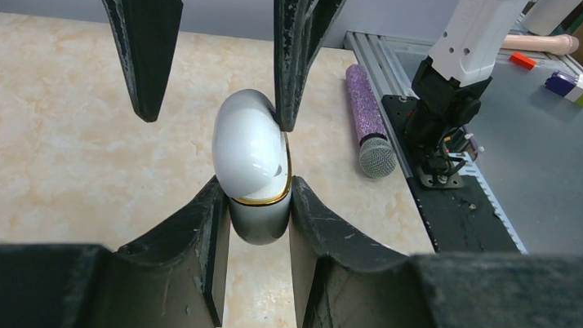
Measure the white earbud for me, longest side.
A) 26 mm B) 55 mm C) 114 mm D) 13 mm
B
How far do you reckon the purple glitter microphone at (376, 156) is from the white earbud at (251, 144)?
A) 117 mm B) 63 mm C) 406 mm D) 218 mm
C
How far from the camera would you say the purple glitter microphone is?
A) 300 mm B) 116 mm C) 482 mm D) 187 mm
C
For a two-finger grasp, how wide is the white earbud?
25 mm.
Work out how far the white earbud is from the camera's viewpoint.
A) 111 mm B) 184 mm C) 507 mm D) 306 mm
A
